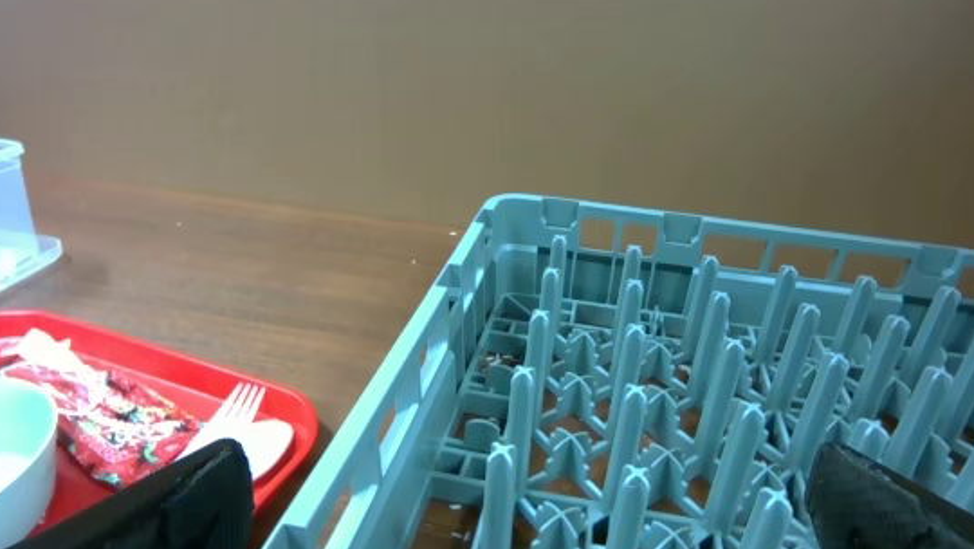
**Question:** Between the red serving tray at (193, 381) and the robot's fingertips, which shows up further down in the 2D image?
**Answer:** the robot's fingertips

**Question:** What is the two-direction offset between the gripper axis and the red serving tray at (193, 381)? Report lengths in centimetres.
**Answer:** 21.9 left / 16.0 down

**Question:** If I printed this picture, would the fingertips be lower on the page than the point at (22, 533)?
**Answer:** no

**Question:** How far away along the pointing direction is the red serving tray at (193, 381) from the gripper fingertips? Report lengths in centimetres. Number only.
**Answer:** 23.5

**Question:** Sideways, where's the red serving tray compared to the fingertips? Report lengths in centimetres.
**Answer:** 21.9 left

